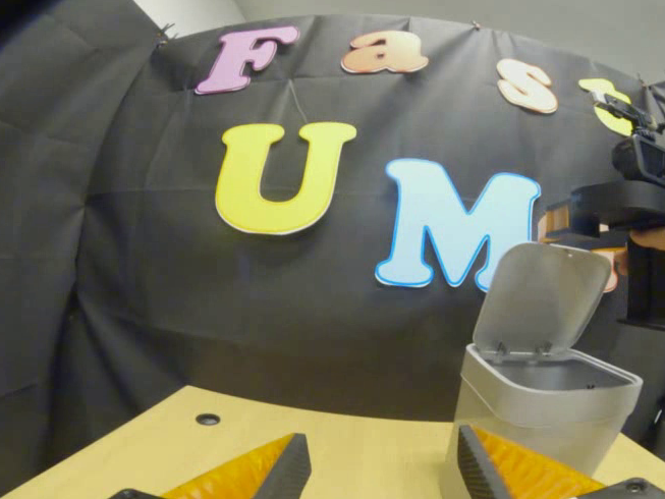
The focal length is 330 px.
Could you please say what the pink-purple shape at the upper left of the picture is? It is a decorative letter F attached to the black backdrop.
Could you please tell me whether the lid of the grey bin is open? Yes, the lid of the grey bin is open.
Estimate depth: the wooden table at (x=358, y=487). Answer in meters. Somewhere near 0.432 m.
From the camera, how far is the spot at (x=317, y=422)? Answer in meters. I'd say 0.694 m.
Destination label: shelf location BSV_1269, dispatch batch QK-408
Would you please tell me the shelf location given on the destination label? The shelf location is BSV_1269.
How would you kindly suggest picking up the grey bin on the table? Please hold it gently by its body and avoid pulling on the lid or its hinges.
